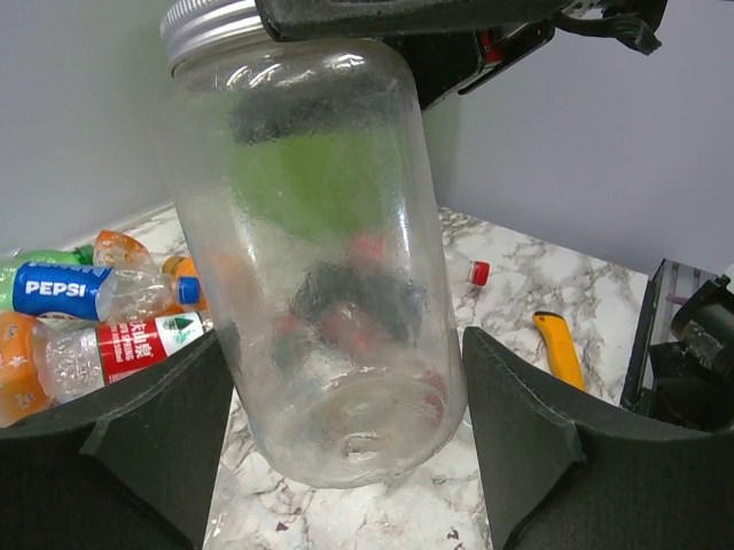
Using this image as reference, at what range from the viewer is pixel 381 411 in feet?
0.400

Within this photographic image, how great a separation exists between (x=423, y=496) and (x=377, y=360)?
0.309 m

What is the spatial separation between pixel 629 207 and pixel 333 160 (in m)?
0.719

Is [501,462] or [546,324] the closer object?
[501,462]

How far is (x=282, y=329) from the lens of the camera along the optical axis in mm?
115

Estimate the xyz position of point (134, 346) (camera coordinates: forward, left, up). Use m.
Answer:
(0.400, 0.212, -0.059)

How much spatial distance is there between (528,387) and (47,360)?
42.6 centimetres

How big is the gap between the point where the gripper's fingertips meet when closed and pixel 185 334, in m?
0.324

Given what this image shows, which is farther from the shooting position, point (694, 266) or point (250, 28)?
point (694, 266)

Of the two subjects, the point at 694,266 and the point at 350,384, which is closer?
the point at 350,384

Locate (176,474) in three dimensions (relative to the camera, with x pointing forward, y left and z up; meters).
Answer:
(0.100, 0.044, -0.044)

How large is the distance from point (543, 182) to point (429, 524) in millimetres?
574

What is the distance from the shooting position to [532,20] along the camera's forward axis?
110 millimetres

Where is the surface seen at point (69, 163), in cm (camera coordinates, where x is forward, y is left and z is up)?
(61.6, 41.8, 16.3)

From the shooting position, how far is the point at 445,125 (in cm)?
78.4

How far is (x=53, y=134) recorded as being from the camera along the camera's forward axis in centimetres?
58.7

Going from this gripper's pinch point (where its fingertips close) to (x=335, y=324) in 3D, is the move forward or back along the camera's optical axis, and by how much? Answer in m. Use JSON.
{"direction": "back", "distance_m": 0.034}

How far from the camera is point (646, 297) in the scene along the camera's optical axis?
63.4cm

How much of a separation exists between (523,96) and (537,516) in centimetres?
72.5

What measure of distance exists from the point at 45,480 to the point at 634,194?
0.776m

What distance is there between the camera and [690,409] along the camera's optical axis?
430 mm

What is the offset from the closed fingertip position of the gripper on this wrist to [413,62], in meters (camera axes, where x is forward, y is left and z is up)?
(0.029, -0.024, 0.106)

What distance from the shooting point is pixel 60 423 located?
0.238 feet

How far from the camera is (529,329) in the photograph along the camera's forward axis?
561mm

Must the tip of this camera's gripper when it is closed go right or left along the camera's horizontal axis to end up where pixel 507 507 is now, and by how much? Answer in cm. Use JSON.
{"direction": "right", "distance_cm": 3.7}

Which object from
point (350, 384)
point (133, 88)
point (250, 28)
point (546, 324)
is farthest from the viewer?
point (133, 88)

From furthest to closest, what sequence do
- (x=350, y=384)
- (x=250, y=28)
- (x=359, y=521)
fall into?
(x=359, y=521) → (x=350, y=384) → (x=250, y=28)
